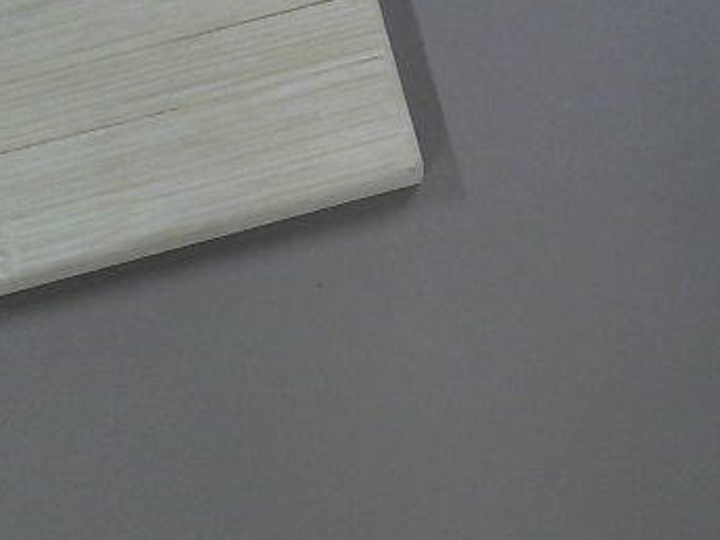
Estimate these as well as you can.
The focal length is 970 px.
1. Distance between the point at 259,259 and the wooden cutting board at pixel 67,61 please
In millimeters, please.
89 millimeters
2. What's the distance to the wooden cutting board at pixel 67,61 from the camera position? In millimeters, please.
It's about 337 millimeters away.
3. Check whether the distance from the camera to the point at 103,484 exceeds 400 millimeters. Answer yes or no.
No.
